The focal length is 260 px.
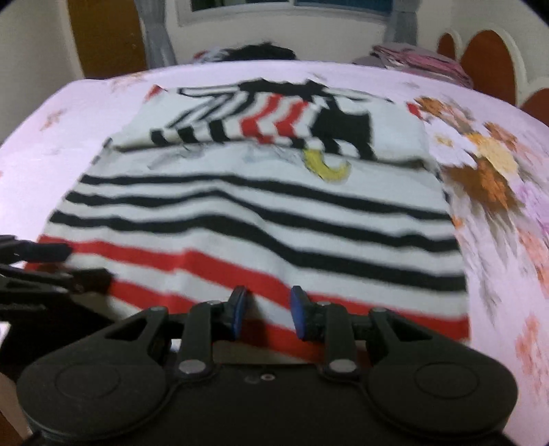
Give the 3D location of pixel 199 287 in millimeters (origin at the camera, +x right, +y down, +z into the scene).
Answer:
(-46, 35, 161)

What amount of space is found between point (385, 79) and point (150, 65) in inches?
73.83

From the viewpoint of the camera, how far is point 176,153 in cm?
28.1

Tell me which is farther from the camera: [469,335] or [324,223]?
[324,223]

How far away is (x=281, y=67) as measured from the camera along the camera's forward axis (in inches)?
20.00

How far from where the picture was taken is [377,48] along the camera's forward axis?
1024 millimetres

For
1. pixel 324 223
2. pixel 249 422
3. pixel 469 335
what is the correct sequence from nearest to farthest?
pixel 249 422 < pixel 469 335 < pixel 324 223

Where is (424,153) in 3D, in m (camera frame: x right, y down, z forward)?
(0.178, -0.092, 0.243)

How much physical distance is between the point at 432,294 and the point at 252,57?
1.382 m

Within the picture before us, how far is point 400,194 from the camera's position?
0.221 metres

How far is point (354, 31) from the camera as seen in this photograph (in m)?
1.338

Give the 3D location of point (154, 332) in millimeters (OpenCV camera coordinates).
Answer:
(-36, 31, 69)

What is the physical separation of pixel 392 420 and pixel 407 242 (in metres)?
0.175

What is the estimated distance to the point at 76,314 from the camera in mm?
150

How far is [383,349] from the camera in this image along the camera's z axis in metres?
0.064

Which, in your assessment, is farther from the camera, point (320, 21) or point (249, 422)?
point (320, 21)

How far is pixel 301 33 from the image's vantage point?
1413 millimetres

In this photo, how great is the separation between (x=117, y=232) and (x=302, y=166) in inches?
7.46

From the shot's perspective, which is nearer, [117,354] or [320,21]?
[117,354]

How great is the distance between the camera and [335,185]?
23.2 cm

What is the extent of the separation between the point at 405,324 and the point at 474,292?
14.3 centimetres

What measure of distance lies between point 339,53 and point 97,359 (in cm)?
205.1

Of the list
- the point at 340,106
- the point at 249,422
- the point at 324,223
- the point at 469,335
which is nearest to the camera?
the point at 249,422
